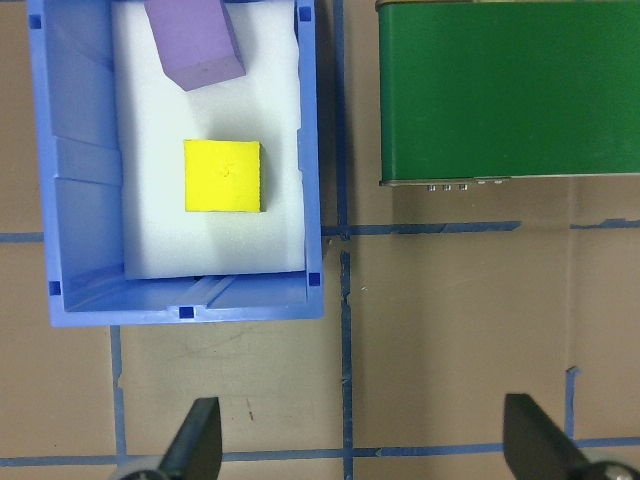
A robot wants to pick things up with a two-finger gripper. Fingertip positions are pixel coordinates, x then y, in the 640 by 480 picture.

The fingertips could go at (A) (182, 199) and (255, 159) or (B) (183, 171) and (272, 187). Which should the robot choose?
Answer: B

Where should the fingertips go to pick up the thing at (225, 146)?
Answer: [[181, 178], [274, 179]]

